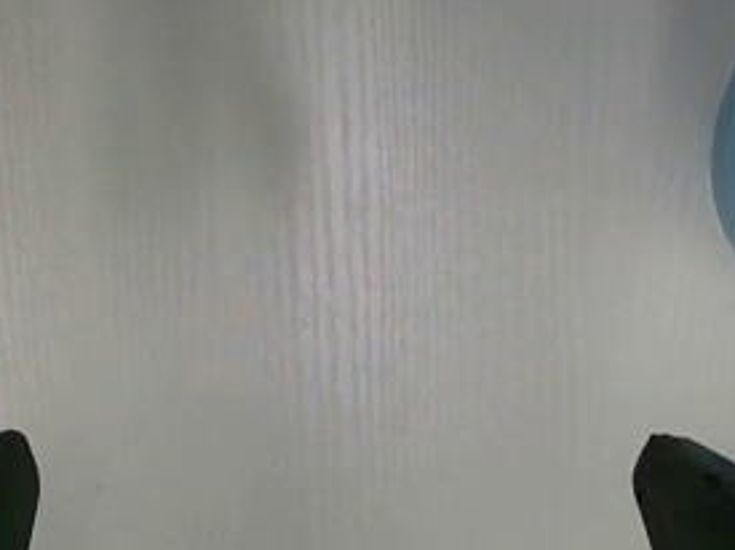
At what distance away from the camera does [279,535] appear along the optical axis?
312 mm

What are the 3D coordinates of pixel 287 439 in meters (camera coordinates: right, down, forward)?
(-0.023, 0.048, 0.303)

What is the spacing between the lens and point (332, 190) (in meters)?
0.285

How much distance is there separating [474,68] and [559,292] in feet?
0.233

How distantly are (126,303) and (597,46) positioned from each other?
5.74 inches

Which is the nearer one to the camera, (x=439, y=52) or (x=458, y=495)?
(x=439, y=52)

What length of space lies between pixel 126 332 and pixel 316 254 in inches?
2.21

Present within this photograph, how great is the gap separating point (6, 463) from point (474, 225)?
0.182m

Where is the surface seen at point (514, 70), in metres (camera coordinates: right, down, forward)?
(0.040, -0.055, 0.285)

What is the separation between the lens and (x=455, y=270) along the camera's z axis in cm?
29.8

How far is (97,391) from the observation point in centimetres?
28.7

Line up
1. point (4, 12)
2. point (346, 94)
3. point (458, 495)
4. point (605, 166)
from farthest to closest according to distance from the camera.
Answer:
1. point (458, 495)
2. point (605, 166)
3. point (346, 94)
4. point (4, 12)

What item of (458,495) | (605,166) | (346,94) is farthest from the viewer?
(458,495)

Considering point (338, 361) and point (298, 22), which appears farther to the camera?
point (338, 361)

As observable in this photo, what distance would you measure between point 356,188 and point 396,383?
6.0 centimetres

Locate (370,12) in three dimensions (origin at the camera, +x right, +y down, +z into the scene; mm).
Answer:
(1, -68, 273)

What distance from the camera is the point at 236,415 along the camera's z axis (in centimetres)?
29.8

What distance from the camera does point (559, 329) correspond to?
311mm

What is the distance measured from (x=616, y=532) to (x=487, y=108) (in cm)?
14.7

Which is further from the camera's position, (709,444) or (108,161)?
(709,444)

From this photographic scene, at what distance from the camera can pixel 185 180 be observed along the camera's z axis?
275 mm

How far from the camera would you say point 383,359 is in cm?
30.2

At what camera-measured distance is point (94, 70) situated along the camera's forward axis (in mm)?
263
